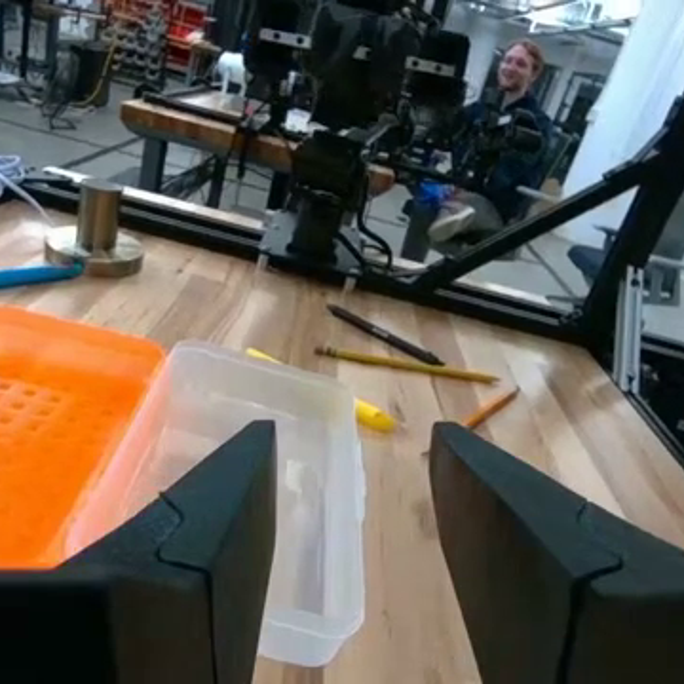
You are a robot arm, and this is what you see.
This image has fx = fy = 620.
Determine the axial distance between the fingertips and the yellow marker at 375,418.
337 mm
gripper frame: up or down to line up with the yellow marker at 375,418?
down
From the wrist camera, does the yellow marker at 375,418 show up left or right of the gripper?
right
